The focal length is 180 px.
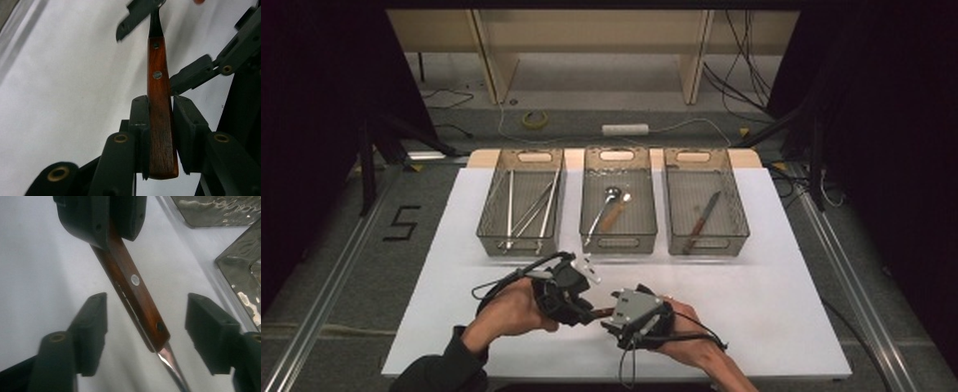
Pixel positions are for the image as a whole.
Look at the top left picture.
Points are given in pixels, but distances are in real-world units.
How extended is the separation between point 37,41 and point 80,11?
5.5cm

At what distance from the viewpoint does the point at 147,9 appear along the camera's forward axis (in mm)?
109

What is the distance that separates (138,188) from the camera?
0.569ft

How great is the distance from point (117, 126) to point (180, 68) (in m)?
0.093

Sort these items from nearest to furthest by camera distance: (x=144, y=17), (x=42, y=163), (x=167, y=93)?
(x=167, y=93) < (x=144, y=17) < (x=42, y=163)

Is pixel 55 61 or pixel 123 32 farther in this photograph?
pixel 55 61

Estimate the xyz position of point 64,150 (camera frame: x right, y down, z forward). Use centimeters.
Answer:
(-6.3, 5.0, 17.6)

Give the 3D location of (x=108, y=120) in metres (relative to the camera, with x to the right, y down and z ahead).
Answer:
(-0.021, 0.023, 0.181)

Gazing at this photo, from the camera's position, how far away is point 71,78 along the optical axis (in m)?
0.186

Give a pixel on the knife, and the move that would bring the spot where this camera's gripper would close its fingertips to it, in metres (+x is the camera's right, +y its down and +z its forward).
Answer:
(158,102), offset (-0.005, -0.005, -0.022)

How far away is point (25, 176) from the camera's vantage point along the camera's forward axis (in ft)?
0.562

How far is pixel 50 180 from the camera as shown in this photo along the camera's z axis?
0.055m

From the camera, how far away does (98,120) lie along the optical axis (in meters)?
0.181

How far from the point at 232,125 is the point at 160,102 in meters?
0.157

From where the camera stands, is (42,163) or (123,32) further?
(42,163)

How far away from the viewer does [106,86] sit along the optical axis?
18.6 centimetres

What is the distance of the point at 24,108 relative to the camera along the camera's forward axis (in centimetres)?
18.0

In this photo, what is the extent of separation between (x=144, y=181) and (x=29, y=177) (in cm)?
10.8
